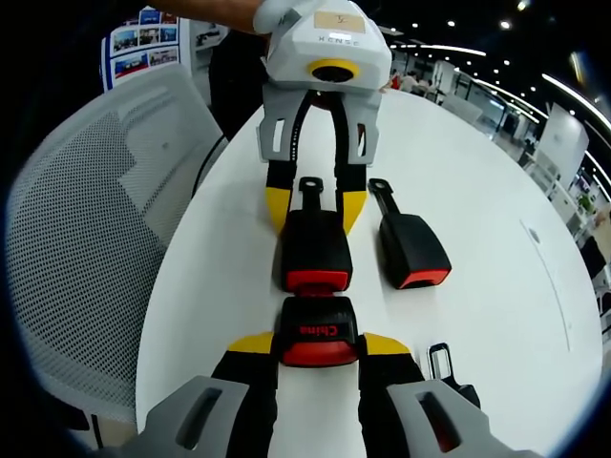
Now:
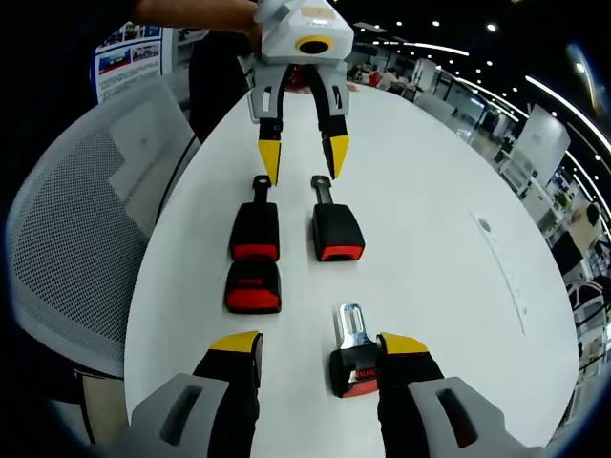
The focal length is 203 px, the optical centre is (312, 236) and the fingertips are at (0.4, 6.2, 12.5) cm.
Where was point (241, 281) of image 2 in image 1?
[304, 330]
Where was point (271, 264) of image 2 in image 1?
[344, 302]
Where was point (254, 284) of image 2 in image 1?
[324, 334]
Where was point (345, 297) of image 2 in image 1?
[428, 334]
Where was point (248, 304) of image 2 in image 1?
[317, 361]
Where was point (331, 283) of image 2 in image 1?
[413, 317]
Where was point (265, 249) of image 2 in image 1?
[333, 277]
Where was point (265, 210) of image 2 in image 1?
[322, 222]
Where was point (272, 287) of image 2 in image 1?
[349, 335]
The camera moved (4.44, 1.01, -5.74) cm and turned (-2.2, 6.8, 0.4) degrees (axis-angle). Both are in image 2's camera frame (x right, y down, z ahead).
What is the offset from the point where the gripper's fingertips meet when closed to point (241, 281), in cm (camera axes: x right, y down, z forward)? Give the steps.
Match in image 1: (304, 330)
Lens distortion: small
Corrected for the turn = (304, 330) rotated by (2.2, -6.8, -0.4) degrees = (281, 322)
Parallax in y = 322 − 281 = 41 px
Pixels from centre = 322 − 236 = 86 px
Depth = (focal length × move down − pixels from centre × move ahead) ÷ parallax = (203 × 1.01 − 86 × (-5.74)) ÷ 41 = (205.03 − (-493.64)) ÷ 41 = 698.67 ÷ 41 = 17.0 cm
Right of the camera ≈ -6.3 cm
Down from the camera ≈ 4.1 cm
From the fingertips = (right, down, depth) − fingertips = (-6.3, 4.1, 17.0) − (0.4, 6.2, 12.5) = (-6.7, -2.1, 4.5) cm
If I closed now, would that point be between the fingertips? no
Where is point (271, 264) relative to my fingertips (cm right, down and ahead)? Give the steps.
Match in image 1: (344, 302)
Lens distortion: small
Corrected for the turn = (344, 302) rotated by (2.2, -6.8, -0.4) degrees = (320, 293)
Parallax in x = 320 − 271 = 49 px
Pixels from centre = 320 − 312 = 8 px
Depth = (focal length × move right − pixels from centre × move ahead) ÷ parallax = (203 × 4.44 − 8 × (-5.74)) ÷ 49 = (901.32 − (-45.92)) ÷ 49 = 947.24 ÷ 49 = 19.3 cm
Right of the camera = (x − centre x) × depth ÷ focal length = (271 − 312) × 19.3 ÷ 203 = -3.9 cm
Down from the camera = (y − centre y) × depth ÷ focal length = (264 − 236) × 19.3 ÷ 203 = 2.7 cm
From the fingertips = (right, down, depth) − fingertips = (-3.9, 2.7, 19.3) − (0.4, 6.2, 12.5) = (-4.3, -3.5, 6.8) cm
If I closed now, would that point be between the fingertips? no
